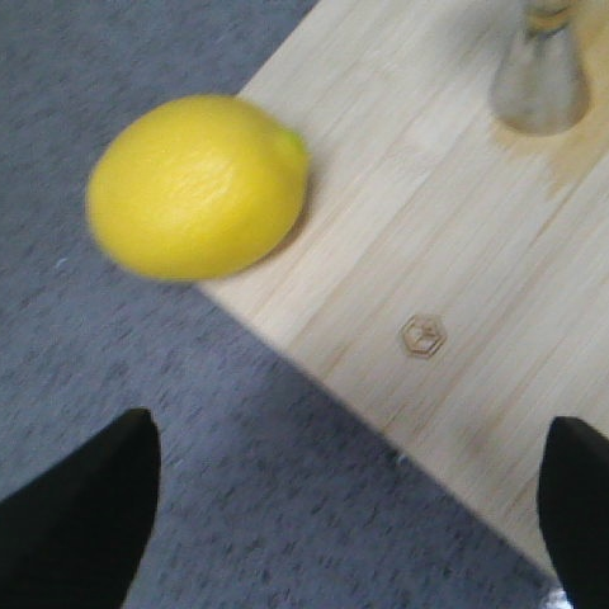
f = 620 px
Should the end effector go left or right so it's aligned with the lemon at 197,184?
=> Confirmed: left.
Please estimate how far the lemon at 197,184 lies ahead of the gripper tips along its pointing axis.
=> About 11.0 centimetres along the axis.
